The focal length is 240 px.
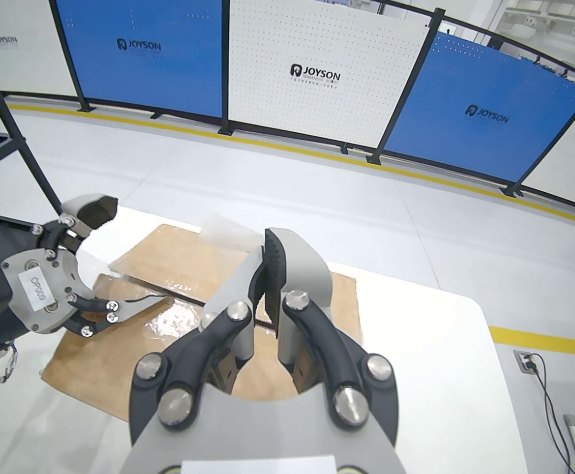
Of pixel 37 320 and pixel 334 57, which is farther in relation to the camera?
pixel 334 57

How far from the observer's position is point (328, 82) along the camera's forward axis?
74.41 inches

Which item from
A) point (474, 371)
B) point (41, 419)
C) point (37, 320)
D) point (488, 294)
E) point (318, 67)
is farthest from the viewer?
point (318, 67)

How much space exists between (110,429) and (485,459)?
0.592 meters

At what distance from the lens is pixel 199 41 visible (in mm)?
1761

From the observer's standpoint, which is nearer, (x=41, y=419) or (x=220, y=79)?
(x=41, y=419)

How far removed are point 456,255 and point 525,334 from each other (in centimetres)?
53.6

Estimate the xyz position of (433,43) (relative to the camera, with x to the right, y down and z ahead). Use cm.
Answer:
(104.2, -137.4, 164.1)

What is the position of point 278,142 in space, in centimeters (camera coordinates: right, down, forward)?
(-9.5, -85.1, 222.8)

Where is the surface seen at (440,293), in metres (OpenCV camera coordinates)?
(0.360, 0.141, 0.572)

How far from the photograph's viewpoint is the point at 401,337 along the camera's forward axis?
48.4 centimetres

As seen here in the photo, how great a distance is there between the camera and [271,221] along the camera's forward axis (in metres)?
1.500

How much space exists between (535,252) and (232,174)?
236.9 cm

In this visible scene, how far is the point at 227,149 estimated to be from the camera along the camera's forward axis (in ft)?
6.549

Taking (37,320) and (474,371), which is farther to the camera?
(474,371)

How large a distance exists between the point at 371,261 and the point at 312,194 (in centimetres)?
63.9

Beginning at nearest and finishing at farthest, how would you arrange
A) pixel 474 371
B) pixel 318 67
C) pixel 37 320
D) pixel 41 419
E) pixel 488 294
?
pixel 37 320
pixel 41 419
pixel 474 371
pixel 488 294
pixel 318 67

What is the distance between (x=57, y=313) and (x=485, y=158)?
2915 millimetres

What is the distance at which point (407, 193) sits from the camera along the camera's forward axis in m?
1.998

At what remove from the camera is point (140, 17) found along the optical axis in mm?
1664

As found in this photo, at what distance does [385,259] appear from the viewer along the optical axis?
144.0 cm

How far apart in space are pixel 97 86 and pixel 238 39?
1442mm

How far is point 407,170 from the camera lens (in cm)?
227.1
